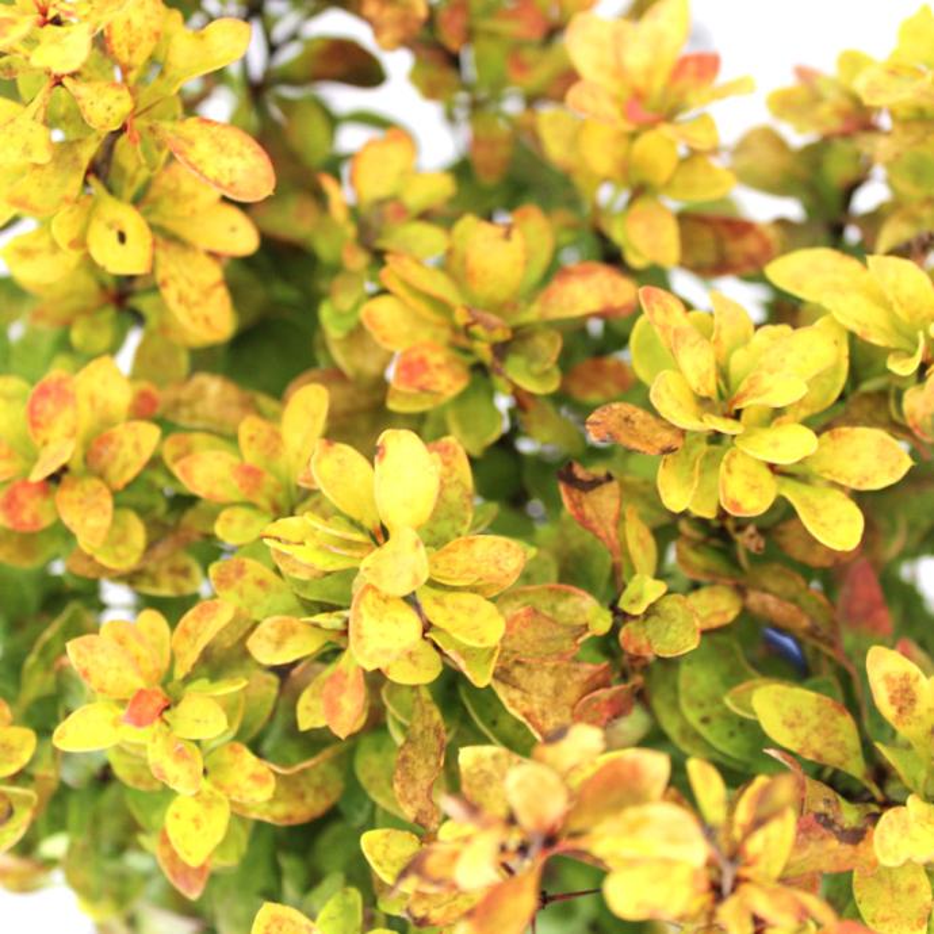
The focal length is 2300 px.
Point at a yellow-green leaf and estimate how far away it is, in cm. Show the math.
Location: (811, 726)
Opposite edges: (757, 691), (865, 764)
Size in the image = √((865 − 757)² + (764 − 691)²) = 130 px
Physical size ≈ 2.2 cm
Distance = focal length × physical size ÷ size in the image = 2300 × 2.2 ÷ 130 = 38.9 cm
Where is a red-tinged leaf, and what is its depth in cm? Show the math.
Location: (421, 762)
Opposite edges: (417, 823), (425, 688)
Size in the image = √((425 − 417)² + (823 − 688)²) = 135 px
Physical size ≈ 2.3 cm
Distance = focal length × physical size ÷ size in the image = 2300 × 2.3 ÷ 135 = 39.2 cm
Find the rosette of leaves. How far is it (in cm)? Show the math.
Location: (747, 418)
Opposite edges: (631, 345), (877, 489)
Size in the image = √((877 − 631)² + (489 − 345)²) = 285 px
Physical size ≈ 4.8 cm
Distance = focal length × physical size ÷ size in the image = 2300 × 4.8 ÷ 285 = 38.7 cm
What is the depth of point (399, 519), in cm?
36.8
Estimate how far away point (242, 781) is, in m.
0.393
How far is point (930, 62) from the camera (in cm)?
43.2
